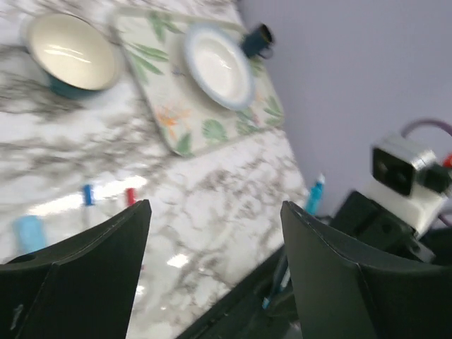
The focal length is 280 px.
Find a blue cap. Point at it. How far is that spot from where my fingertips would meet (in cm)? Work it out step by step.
Where the fingertips would meet: at (216, 207), depth ≈ 14.9 cm
Blue cap: at (88, 201), depth ≈ 37.7 cm
Forward = object depth - fingertip depth = 37.7 - 14.9 = 22.8 cm
Right of the fingertips ≈ -18.4 cm
Down from the fingertips ≈ 2.1 cm
Straight-line distance = √(forward² + right² + down²) = √(22.8² + (-18.4)² + 2.1²) = 29.4 cm
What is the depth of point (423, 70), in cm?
63.5
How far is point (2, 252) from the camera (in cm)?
30.4
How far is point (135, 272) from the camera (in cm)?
12.4
